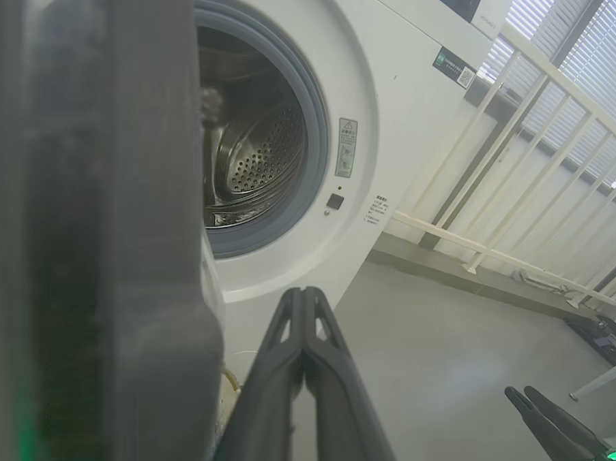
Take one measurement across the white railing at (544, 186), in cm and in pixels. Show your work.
True size ~ 92.3 cm
Endpoints: (468, 269), (609, 117)
Size in pixels = sqrt((609 - 468)**2 + (269 - 117)**2) = 207 px
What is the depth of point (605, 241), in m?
1.88
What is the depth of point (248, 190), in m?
0.50
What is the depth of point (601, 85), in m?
1.36
